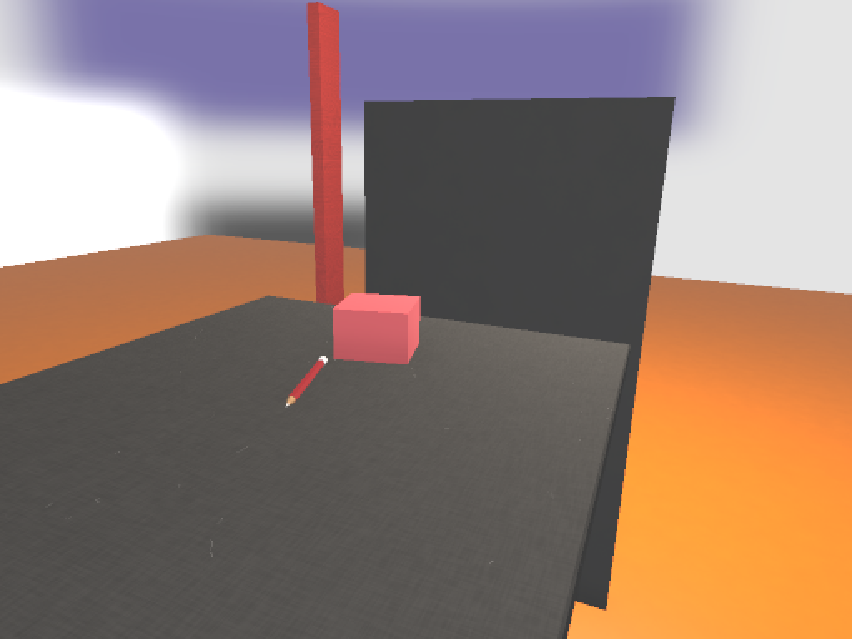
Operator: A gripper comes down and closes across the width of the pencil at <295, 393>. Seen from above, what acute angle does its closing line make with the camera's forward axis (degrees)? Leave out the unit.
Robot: 84
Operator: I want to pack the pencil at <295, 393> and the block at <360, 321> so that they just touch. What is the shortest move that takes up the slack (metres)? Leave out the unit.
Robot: 0.016
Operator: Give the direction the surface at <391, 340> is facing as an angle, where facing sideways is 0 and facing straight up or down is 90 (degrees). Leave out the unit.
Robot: 0
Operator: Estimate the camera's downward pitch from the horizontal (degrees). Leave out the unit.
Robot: 16
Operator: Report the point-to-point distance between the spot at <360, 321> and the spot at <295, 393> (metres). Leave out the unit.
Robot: 0.128
